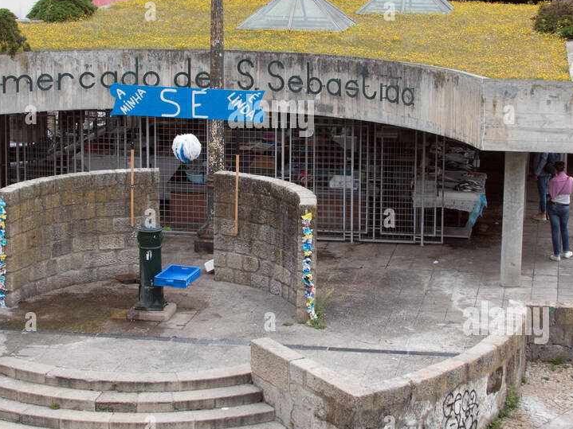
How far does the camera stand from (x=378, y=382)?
1539cm

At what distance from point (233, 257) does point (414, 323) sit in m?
3.31

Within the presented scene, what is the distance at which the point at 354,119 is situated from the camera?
22.2 metres

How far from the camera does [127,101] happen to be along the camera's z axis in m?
22.0

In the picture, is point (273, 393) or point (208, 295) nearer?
point (273, 393)

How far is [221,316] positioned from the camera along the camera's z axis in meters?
18.4

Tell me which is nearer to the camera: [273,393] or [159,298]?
[273,393]

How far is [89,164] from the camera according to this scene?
2430 cm

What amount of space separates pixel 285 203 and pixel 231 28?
7.58 m

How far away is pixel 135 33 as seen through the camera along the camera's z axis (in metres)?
24.5

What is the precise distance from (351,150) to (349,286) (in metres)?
3.96

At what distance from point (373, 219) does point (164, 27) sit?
625cm

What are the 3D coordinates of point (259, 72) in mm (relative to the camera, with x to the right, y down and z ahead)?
(-477, -2499, 22103)

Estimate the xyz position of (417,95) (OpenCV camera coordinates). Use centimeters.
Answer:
(212, -193, 2043)

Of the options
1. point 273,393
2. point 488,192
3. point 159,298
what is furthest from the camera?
point 488,192

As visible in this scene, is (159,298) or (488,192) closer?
(159,298)

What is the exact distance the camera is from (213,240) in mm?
21315

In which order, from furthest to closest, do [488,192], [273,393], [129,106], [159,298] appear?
[488,192] > [129,106] > [159,298] > [273,393]

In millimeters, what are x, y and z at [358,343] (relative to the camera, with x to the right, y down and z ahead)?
(964, 1733, 17056)

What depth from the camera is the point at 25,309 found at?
1865 centimetres

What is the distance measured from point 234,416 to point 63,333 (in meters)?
3.51

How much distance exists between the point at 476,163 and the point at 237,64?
5308 mm

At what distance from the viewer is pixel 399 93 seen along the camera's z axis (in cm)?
2078
